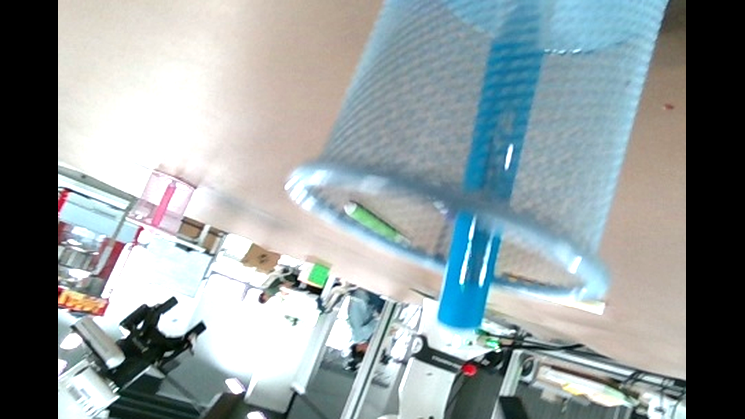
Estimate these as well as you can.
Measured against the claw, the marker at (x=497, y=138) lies right.
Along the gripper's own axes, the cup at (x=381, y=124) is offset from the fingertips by 0.4 centimeters to the right, 8.6 centimeters up and 4.1 centimeters back.
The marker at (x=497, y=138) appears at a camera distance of 10.8 centimeters.
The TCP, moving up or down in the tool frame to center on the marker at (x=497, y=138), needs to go 8.3 centimeters up.
